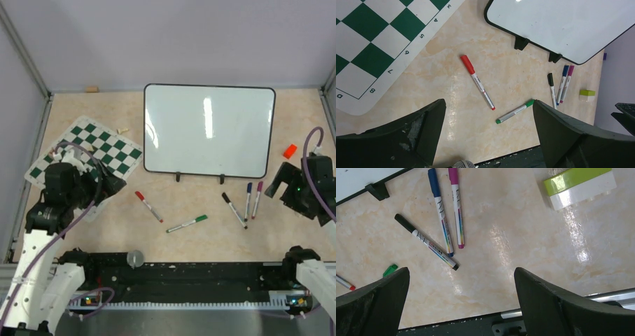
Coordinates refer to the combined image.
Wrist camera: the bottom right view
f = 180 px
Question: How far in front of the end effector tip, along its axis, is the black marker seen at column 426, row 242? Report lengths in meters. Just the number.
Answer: 0.119

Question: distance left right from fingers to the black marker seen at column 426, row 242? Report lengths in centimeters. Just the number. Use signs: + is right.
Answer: -6.6

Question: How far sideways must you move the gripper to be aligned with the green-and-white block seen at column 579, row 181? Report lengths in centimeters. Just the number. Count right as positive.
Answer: 13.2

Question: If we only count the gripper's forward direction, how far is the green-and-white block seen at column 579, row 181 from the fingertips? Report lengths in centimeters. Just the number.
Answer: 10.1

